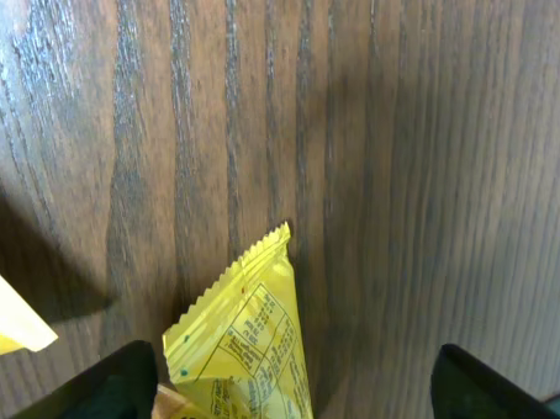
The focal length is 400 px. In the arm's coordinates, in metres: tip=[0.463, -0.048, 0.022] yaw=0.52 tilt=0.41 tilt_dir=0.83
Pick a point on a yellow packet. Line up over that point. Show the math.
Yellow packet: at (234, 355)
Going straight down, the gripper lands at: (286, 362)
Offset right in the image: about -0.013 m
Offset up in the image: about 0.008 m
Image right, in the arm's axes = (cos(yaw), sin(yaw)) = (cos(0.52), sin(0.52)) = (0.868, 0.497)
Image up, in the arm's axes = (-sin(yaw), cos(yaw)) = (-0.497, 0.868)
Move = offset right * image right + offset up * image up = -0.013 * (0.868, 0.497) + 0.008 * (-0.497, 0.868) = (-0.015, 0.000) m
New position = tip + move = (0.463, -0.048) + (-0.015, 0.000) = (0.448, -0.048) m
Distance to move = sqrt((-0.015)^2 + 0.000^2) = 0.015 m
Lined up before moving (within 0.02 m)? 0.015 < 0.02, so yes
